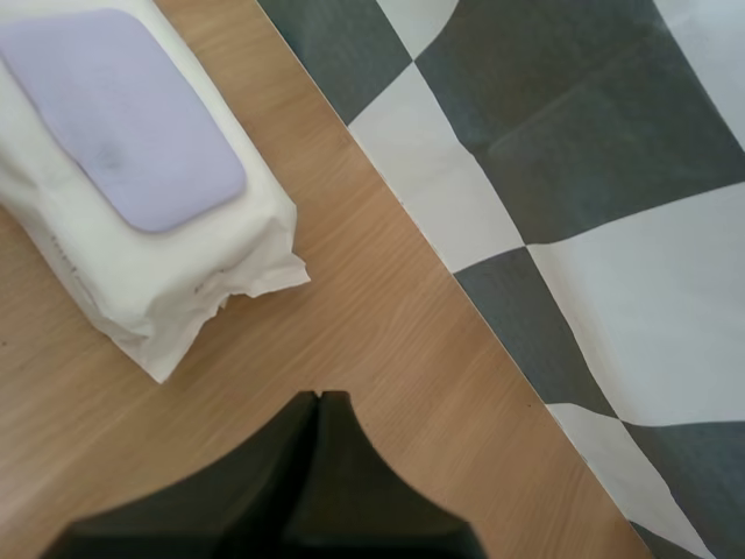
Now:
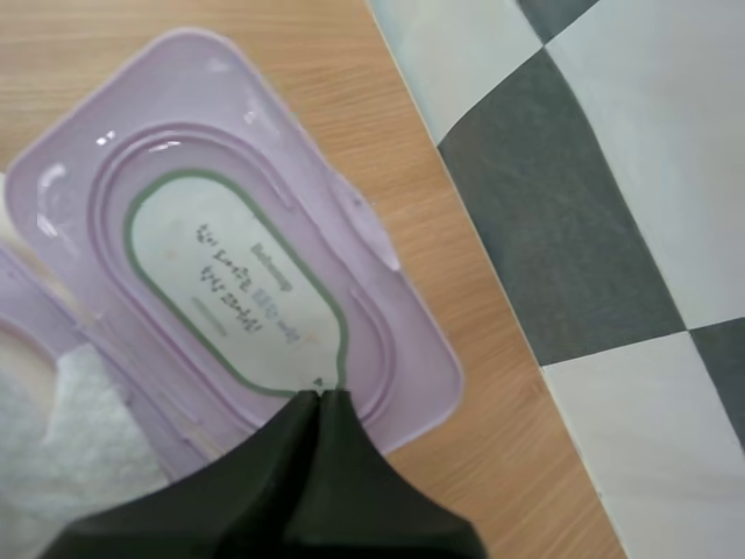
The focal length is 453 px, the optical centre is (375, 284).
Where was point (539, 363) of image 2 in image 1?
[345, 123]
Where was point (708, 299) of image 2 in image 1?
[415, 33]
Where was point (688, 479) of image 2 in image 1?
[437, 163]
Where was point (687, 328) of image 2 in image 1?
[413, 59]
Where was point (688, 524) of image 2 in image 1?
[444, 194]
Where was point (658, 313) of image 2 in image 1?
[397, 56]
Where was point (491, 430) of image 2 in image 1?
[315, 167]
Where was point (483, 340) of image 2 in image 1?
[299, 110]
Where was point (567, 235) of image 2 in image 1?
[336, 15]
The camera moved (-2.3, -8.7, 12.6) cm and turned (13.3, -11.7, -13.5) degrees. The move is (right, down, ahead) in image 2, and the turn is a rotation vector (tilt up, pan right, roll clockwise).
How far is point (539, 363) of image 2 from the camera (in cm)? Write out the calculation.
In image 1: (345, 123)
Lens distortion: small
Without the rotation = (345, 123) rotated by (-13.3, 11.7, 13.5) degrees = (462, 241)
Disparity in y = 241 - 363 = -122 px
Pixels from centre = 241 - 284 = -43 px
Depth = (focal length * move down - pixels from centre * move ahead) / disparity = (453 * (-8.7) - (-43) * 12.6) / (-122) = (-3941.1 - (-541.8)) / (-122) = -3399.3 / (-122) = 27.9 cm
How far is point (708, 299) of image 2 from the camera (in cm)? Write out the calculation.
In image 1: (415, 33)
Lens distortion: small
Without the rotation = (415, 33) rotated by (-13.3, 11.7, 13.5) degrees = (547, 173)
Disparity in x = 547 - 708 = -161 px
Pixels from centre = 547 - 375 = 172 px
Depth = (focal length * move right - pixels from centre * move ahead) / disparity = (453 * (-2.3) - 172 * 12.6) / (-161) = (-1041.9 - 2167.2) / (-161) = -3209.1 / (-161) = 19.9 cm
